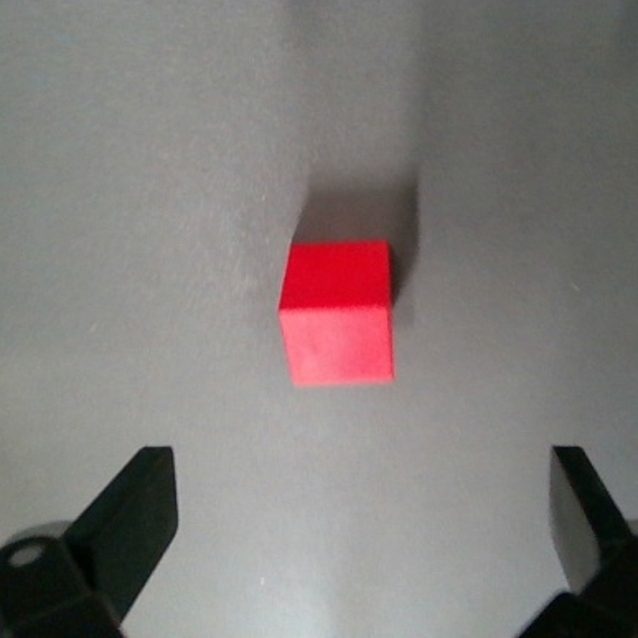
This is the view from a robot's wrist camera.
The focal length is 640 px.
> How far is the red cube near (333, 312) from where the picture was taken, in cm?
19.8 centimetres, roughly.
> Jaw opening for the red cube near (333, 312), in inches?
Best guess: 1.4 inches.
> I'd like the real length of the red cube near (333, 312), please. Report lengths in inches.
1.9 inches end to end.
